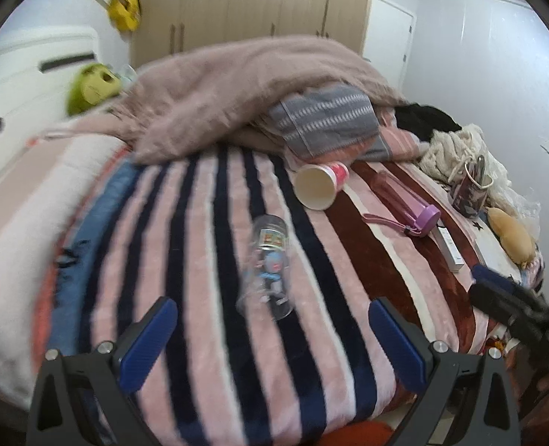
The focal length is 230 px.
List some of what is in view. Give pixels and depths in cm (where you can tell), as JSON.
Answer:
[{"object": "rumpled duvet", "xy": [244, 91], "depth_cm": 50.2}, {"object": "clear glass cup", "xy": [268, 265]}, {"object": "striped blanket", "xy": [199, 240], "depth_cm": 33.6}, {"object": "grey patterned pillow", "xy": [325, 117], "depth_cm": 47.6}]

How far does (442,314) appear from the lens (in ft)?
0.882

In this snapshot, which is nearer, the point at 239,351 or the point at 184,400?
the point at 184,400

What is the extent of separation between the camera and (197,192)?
434 mm

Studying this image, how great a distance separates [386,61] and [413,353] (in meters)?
3.423

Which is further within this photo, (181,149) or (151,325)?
(181,149)

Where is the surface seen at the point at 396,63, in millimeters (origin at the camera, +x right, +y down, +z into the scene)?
(1685, -2226, 2234)

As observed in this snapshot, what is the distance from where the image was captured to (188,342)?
219mm

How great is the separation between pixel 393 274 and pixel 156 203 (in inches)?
17.02

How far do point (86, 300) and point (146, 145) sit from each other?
40.9cm

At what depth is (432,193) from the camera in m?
0.551

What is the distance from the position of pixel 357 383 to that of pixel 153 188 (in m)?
0.492

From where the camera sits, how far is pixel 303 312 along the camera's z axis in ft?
0.890

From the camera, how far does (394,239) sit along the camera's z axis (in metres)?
0.377

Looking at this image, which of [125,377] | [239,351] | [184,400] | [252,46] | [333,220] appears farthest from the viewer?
[252,46]

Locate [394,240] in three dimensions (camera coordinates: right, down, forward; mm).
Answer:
(219, 31, 376)

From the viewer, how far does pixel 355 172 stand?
22.24 inches

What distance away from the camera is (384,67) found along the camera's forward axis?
2281 mm
